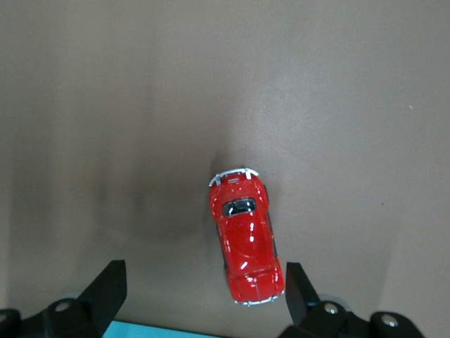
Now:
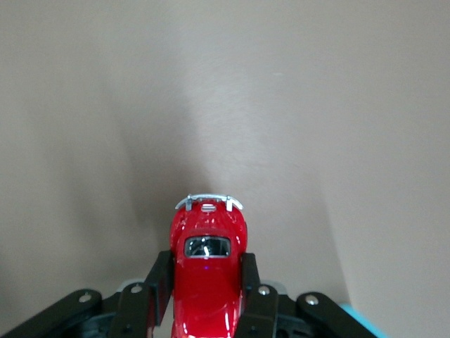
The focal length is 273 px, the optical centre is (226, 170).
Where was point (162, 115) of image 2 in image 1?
[280, 97]
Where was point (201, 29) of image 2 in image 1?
[356, 29]
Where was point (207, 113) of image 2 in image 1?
[322, 113]
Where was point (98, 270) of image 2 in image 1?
[154, 215]
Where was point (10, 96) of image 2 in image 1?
[150, 18]
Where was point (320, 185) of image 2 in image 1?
[396, 230]
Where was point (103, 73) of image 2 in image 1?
[243, 32]
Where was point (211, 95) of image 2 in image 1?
[334, 97]
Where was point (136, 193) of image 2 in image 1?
[220, 160]
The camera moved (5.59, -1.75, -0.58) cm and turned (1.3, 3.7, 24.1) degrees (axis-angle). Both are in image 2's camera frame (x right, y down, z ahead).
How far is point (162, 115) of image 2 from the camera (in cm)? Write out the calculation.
In image 1: (280, 97)
Lens distortion: small
Without the rotation = (280, 97) rotated by (-1.3, -3.7, -24.1) degrees = (229, 92)
Parallax in x = 229 - 162 = 67 px
Pixels from centre = 229 - 226 = 3 px
Depth = (focal length × move right - pixels from centre × move ahead) / parallax = (273 × 5.59 - 3 × (-0.58)) / 67 = (1526.07 - (-1.74)) / 67 = 1527.81 / 67 = 22.8 cm
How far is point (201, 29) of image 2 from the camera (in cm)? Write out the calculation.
In image 1: (356, 29)
Lens distortion: small
Without the rotation = (356, 29) rotated by (-1.3, -3.7, -24.1) degrees = (269, 4)
Parallax in x = 269 - 201 = 68 px
Pixels from centre = 269 - 226 = 43 px
Depth = (focal length × move right - pixels from centre × move ahead) / parallax = (273 × 5.59 - 43 × (-0.58)) / 68 = (1526.07 - (-24.94)) / 68 = 1551.01 / 68 = 22.8 cm
